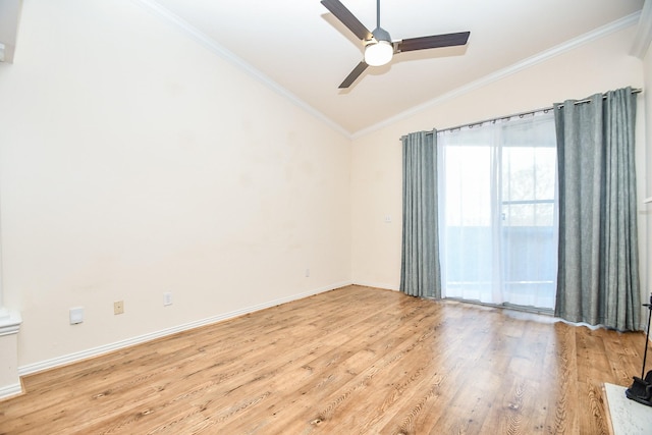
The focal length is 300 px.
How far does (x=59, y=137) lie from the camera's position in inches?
85.8

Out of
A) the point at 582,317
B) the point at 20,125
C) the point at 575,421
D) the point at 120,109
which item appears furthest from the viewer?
the point at 582,317

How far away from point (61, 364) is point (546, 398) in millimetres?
3251

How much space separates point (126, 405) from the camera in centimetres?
169

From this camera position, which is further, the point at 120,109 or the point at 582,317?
the point at 582,317

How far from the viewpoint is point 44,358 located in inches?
82.7

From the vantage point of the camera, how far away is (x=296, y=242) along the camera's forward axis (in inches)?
161

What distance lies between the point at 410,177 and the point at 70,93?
376cm

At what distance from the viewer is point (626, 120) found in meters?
2.76

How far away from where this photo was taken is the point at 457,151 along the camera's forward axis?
12.8ft

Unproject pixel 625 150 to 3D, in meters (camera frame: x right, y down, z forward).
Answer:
(2.80, -0.63, 2.77)

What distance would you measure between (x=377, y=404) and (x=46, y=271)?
2439mm

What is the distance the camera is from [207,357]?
2312 millimetres

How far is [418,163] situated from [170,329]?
3586 millimetres

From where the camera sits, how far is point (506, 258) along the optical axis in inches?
138

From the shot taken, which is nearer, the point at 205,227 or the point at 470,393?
the point at 470,393

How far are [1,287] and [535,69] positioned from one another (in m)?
5.14

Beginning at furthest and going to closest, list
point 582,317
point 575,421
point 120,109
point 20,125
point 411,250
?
1. point 411,250
2. point 582,317
3. point 120,109
4. point 20,125
5. point 575,421

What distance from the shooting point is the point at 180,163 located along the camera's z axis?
2.87 m

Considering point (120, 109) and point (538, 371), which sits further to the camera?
point (120, 109)

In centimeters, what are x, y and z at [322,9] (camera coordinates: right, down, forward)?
(-3, -182, 259)

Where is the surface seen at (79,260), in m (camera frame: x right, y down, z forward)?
(-1.89, 0.33, 2.27)

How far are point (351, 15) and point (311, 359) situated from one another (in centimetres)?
241
